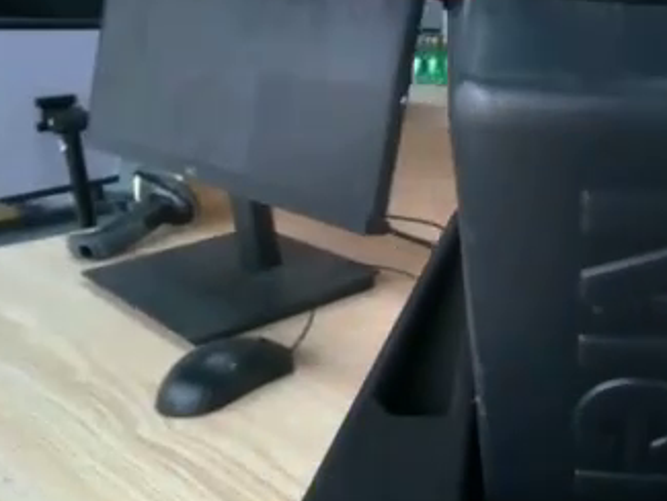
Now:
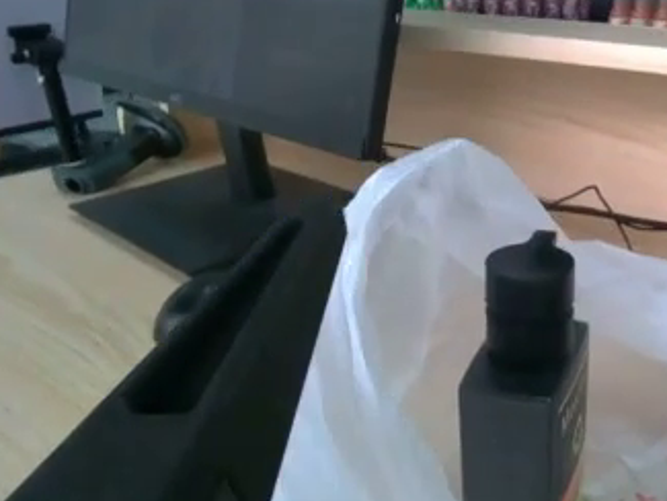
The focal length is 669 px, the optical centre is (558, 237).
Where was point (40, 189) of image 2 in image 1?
[54, 256]
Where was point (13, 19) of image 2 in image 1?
[41, 90]
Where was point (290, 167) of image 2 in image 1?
[299, 236]
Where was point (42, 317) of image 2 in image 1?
[48, 384]
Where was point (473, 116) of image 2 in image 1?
hidden
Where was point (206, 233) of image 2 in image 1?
[212, 301]
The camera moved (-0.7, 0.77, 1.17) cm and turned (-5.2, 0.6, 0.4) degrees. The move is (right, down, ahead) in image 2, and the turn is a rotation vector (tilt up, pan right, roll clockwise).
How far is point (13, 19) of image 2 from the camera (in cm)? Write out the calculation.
Same point in image 1: (41, 90)
Lens distortion: small
With the camera's turn undone = (41, 90) rotated by (5.2, -0.6, -0.4) degrees = (16, 27)
Disparity in y = 27 - 19 = 8 px, too small to triangulate
Depth ~ 95.0 cm
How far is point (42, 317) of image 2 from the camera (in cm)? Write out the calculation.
Same point in image 1: (48, 384)
Lens distortion: small
With the camera's turn undone = (48, 384) rotated by (5.2, -0.6, -0.4) degrees = (46, 326)
Disparity in y = 326 - 317 = 9 px, too small to triangulate
Depth ~ 41.5 cm
